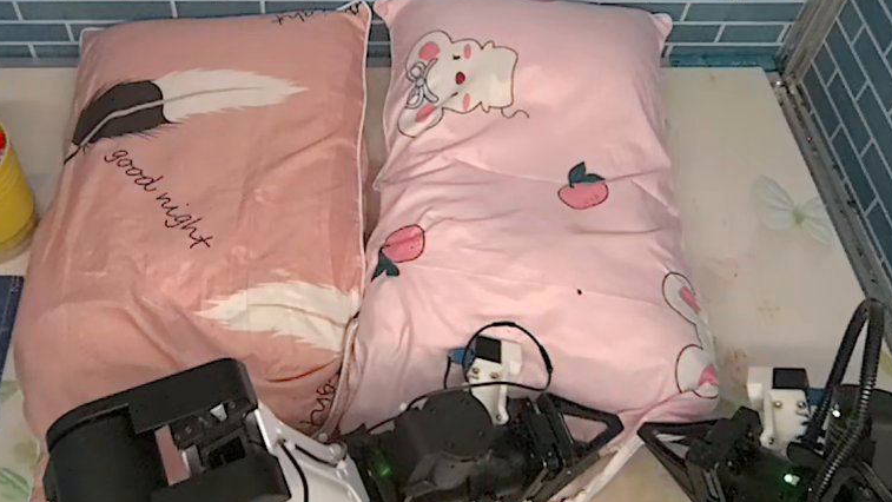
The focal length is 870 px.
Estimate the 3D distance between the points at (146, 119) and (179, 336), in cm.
30.9
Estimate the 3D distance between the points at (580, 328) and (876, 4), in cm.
61.6
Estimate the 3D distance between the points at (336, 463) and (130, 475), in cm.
18.7
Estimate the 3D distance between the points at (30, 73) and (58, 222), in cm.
35.1
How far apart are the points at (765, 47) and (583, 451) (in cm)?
78.0
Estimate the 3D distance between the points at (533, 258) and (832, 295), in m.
0.429
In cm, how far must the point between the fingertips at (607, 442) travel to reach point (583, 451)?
7.3
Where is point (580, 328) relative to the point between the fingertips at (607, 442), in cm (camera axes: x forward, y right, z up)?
5.1, -1.1, 9.3
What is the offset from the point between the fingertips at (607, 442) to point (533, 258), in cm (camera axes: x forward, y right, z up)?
9.2, -4.8, 15.5
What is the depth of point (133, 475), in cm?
49.2
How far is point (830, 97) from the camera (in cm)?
120.0
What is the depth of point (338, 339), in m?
0.885
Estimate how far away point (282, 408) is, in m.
0.863
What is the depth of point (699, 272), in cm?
102.9
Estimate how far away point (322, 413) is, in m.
0.880
